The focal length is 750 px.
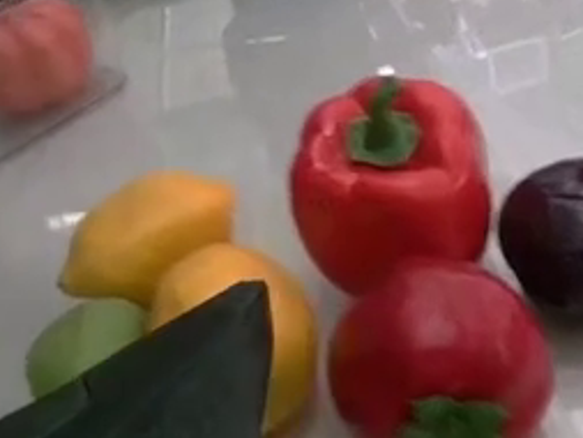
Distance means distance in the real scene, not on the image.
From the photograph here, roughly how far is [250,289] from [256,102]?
0.349 metres

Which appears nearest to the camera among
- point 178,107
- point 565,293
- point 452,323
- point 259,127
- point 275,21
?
point 452,323

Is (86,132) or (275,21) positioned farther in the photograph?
(275,21)

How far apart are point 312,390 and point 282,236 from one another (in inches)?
3.56

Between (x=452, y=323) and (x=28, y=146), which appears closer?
(x=452, y=323)

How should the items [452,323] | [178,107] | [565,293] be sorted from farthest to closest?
1. [178,107]
2. [565,293]
3. [452,323]

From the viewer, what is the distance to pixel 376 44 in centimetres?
46.6

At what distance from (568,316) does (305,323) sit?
101mm

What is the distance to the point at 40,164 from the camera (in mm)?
449

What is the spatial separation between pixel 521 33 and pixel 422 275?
269 mm

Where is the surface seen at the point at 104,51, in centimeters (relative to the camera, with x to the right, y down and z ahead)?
(-11.2, -10.3, 48.3)

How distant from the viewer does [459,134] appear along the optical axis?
26.4 cm

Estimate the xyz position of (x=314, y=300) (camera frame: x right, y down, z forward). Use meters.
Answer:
(0.011, 0.033, 0.314)

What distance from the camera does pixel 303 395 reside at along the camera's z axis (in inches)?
10.17

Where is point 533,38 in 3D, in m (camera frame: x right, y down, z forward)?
(0.143, -0.107, 0.428)

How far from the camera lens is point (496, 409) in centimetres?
20.1

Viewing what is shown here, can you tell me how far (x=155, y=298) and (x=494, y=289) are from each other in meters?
0.120

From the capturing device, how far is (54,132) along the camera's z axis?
0.473m

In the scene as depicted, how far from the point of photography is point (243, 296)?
10.2 centimetres

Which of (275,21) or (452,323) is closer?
(452,323)

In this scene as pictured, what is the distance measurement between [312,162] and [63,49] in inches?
9.71

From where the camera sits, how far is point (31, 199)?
424mm

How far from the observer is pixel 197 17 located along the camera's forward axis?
555 mm
